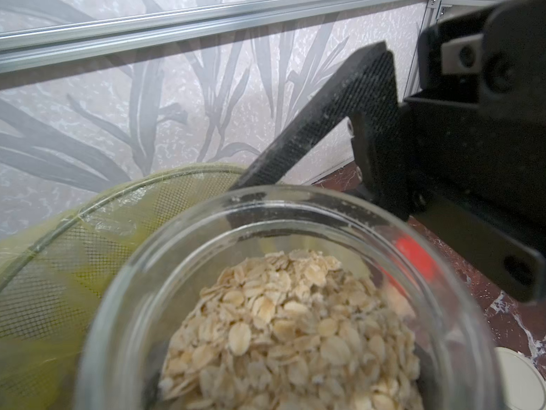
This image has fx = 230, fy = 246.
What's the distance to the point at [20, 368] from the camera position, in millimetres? 192
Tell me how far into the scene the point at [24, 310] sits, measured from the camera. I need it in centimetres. 21
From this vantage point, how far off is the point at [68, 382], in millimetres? 220
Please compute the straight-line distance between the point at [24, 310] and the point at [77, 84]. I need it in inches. 11
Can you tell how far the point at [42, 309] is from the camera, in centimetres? 22
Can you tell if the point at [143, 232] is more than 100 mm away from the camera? yes
